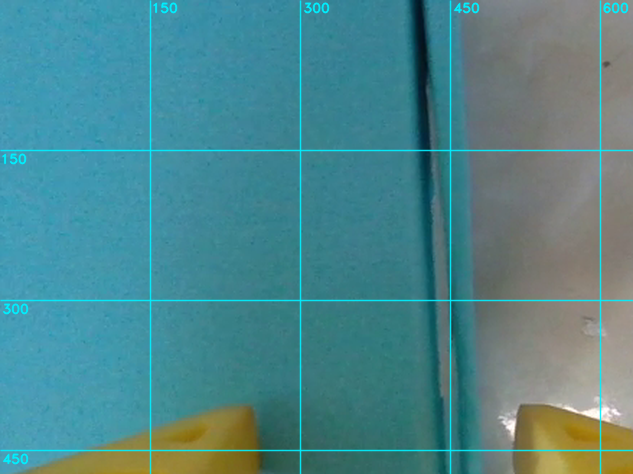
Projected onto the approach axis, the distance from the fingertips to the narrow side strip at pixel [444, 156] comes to 1.4 centimeters.
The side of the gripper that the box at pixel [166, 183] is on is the left.
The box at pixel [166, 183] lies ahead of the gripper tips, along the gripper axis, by 1.9 centimeters.
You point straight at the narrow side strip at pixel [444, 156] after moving 0.9 centimeters right and 4.3 centimeters up.
